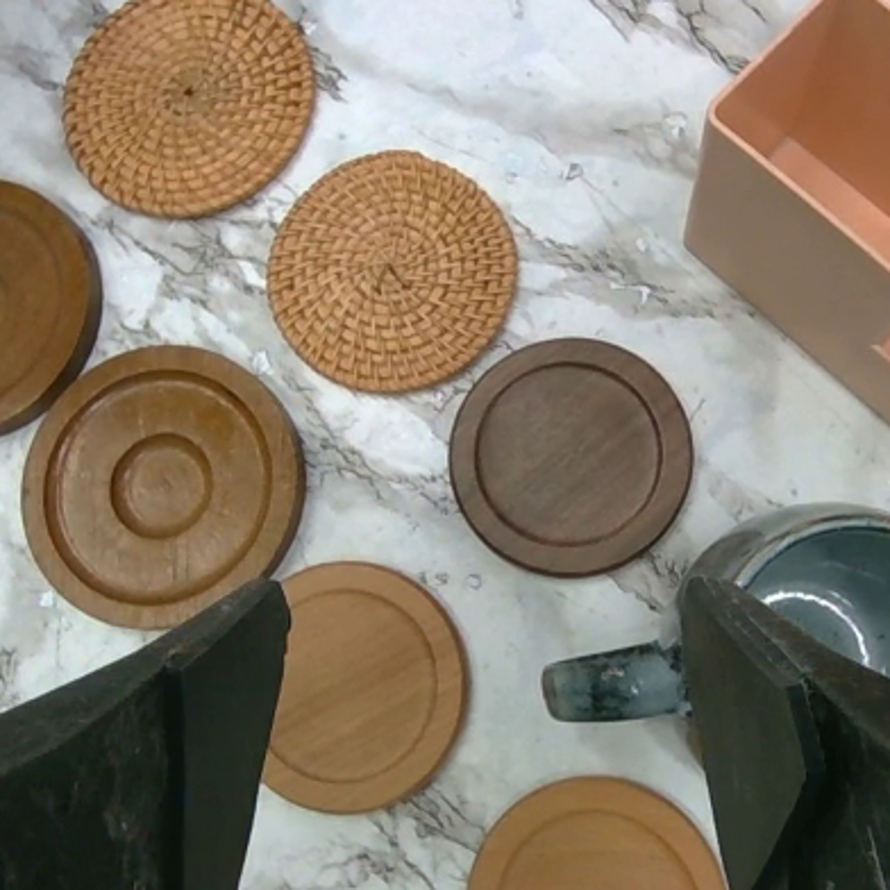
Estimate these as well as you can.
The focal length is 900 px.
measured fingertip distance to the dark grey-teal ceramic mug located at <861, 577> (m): 0.18
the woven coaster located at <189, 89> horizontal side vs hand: left
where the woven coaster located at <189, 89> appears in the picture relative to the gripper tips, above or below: above
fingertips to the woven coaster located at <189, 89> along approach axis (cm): 28
